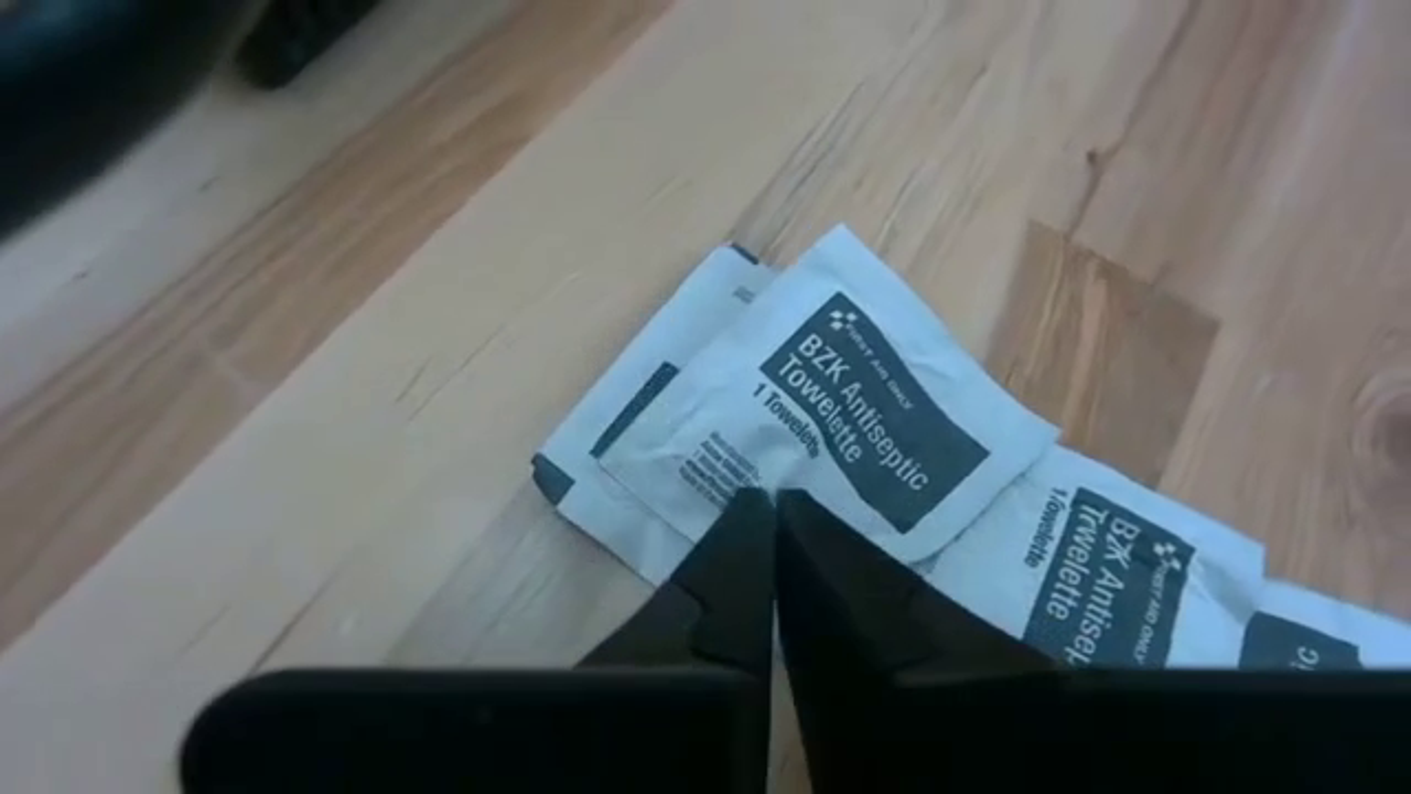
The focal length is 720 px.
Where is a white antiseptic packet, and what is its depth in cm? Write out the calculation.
Location: (834, 400)
Edge pixels: (717, 338), (935, 550)
Size in pixels = sqrt((935 - 717)^2 + (550 - 338)^2) = 304 px
Actual size: about 5.0 cm
Distance from the camera = focal length * actual size / size in pixels = 720 * 5.0 / 304 = 11.8 cm
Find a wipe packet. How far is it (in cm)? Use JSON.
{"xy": [1310, 631], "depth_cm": 11.2}
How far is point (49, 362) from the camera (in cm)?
11.7
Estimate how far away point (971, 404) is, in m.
0.123
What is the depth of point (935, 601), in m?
0.070
